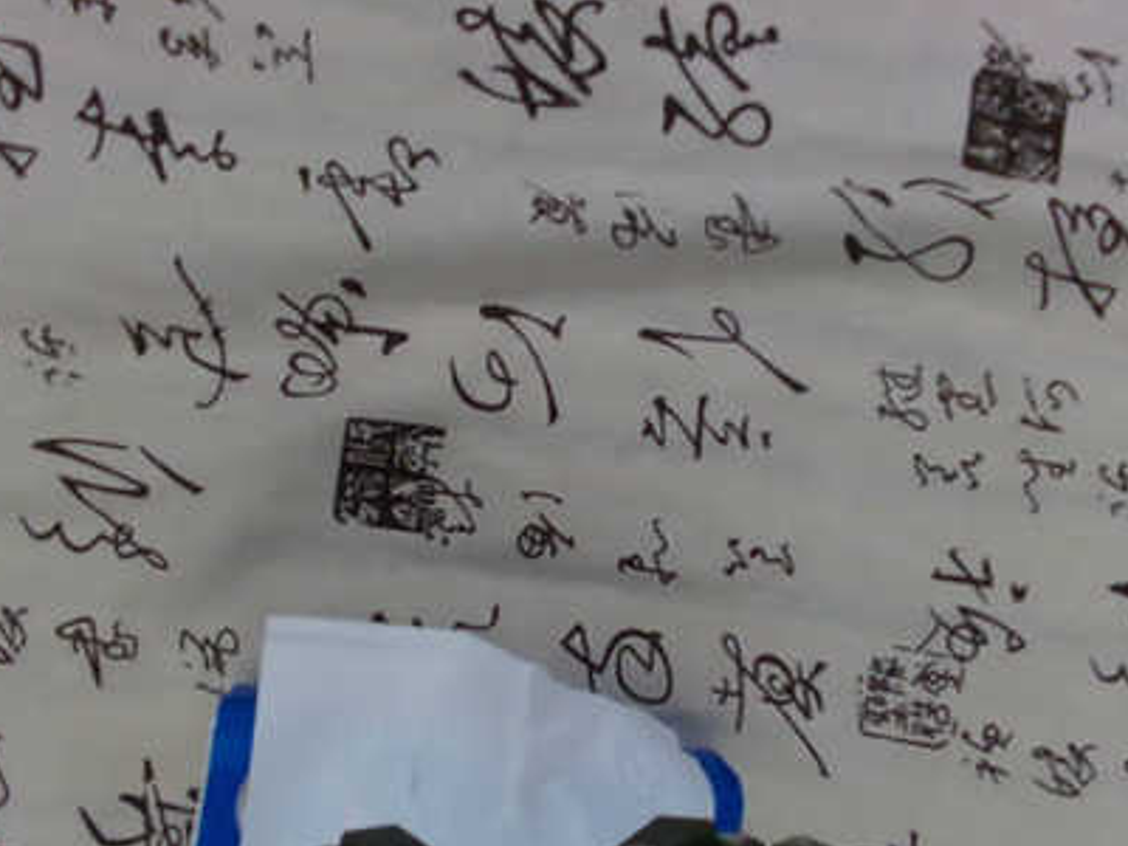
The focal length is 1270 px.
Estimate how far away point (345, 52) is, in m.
0.36
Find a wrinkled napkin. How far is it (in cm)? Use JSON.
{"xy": [441, 757], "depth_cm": 31.1}
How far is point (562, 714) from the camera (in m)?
0.31
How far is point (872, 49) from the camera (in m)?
0.37
